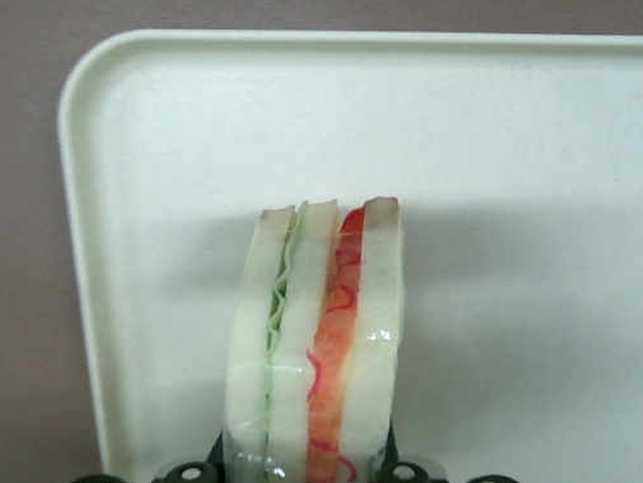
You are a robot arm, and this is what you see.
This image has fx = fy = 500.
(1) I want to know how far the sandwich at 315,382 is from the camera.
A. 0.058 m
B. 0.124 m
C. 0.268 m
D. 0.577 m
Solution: B
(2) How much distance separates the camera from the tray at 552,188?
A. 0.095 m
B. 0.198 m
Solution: B
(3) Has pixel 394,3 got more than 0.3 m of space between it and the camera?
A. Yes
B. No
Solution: B
